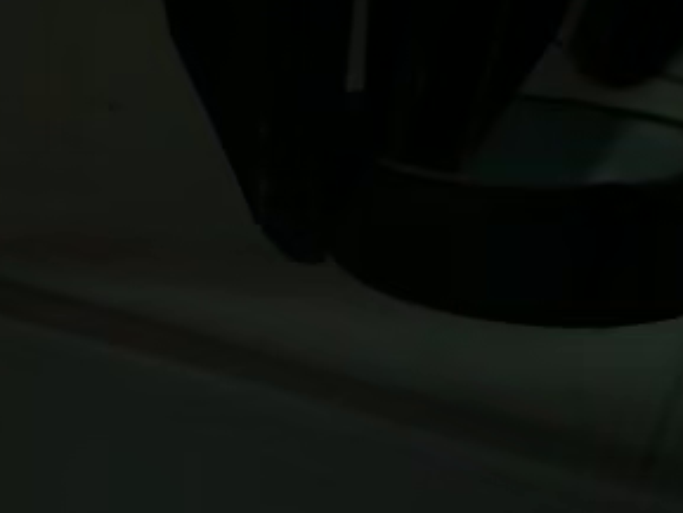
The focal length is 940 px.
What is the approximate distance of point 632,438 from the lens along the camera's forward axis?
75.1 cm

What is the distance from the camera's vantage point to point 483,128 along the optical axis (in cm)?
8.5

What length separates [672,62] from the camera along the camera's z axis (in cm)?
71.9

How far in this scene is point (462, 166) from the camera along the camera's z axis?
86 millimetres
